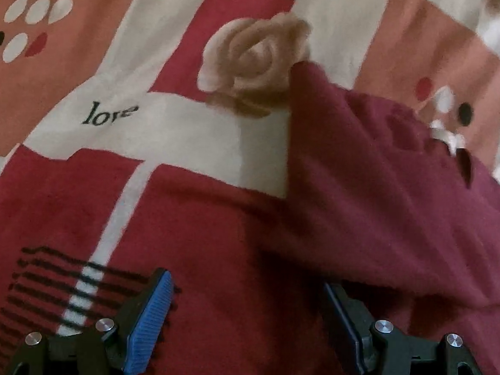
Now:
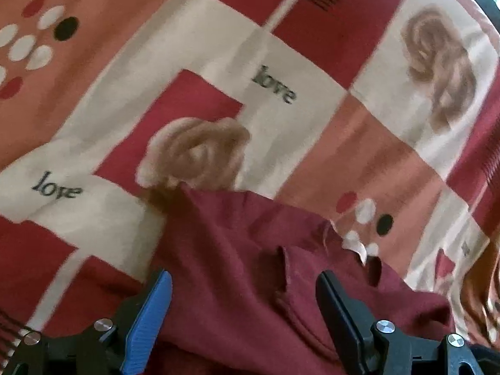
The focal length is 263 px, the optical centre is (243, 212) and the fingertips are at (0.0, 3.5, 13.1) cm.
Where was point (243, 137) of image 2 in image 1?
[304, 29]
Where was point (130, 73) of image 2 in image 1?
out of view
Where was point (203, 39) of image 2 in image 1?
out of view
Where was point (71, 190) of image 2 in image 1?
[126, 111]
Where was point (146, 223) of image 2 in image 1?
[219, 123]
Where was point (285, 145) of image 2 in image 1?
[349, 33]
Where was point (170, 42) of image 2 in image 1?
out of view
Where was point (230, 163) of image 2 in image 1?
[297, 55]
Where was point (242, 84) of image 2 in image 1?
out of view
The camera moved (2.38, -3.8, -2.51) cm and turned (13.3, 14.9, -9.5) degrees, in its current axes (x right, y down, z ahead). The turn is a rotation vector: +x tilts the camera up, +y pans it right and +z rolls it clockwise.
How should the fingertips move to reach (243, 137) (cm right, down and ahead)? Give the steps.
Match in image 1: (304, 29)
Lens distortion: too large to triangulate
Depth by eye ≈ 28.3 cm
Right of the camera ≈ 0.1 cm
Down from the camera ≈ -8.3 cm
Offset = (right, down, depth) - fingertips = (0.1, -8.3, 28.3) - (0.0, 3.5, 13.1) = (0.1, -11.8, 15.2) cm
Is that point where the fingertips would close? no
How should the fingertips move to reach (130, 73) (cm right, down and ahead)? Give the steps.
Match in image 1: out of view, so can't triangulate
Depth by eye ≈ 23.7 cm
Right of the camera ≈ -12.3 cm
Down from the camera ≈ -15.1 cm
Offset = (right, down, depth) - fingertips = (-12.3, -15.1, 23.7) - (0.0, 3.5, 13.1) = (-12.3, -18.6, 10.6) cm
Is that point where the fingertips would close? no
